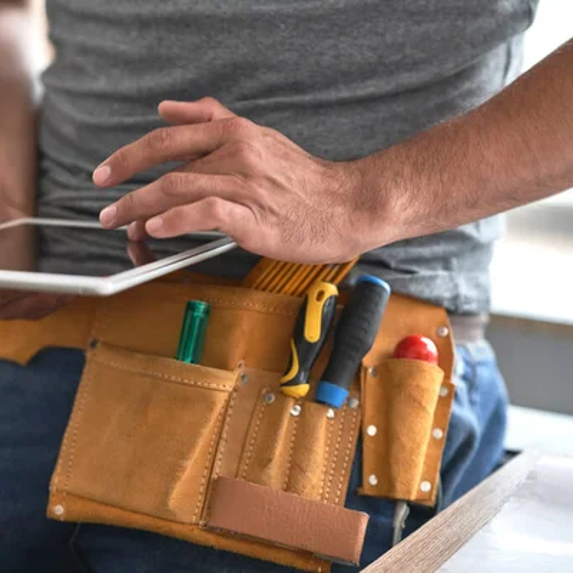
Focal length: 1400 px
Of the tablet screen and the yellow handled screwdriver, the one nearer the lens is the yellow handled screwdriver.
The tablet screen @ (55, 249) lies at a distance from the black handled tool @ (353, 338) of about 281 mm.
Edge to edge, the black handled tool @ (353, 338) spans 27 mm.
